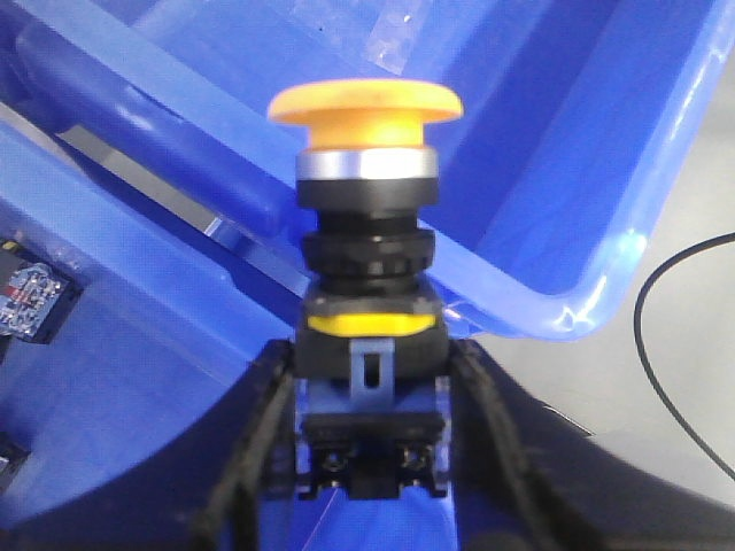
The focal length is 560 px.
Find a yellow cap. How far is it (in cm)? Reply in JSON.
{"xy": [358, 114], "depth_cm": 10.2}
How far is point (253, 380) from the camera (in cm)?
10.1
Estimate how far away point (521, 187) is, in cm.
36.8
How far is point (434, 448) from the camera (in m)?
0.111
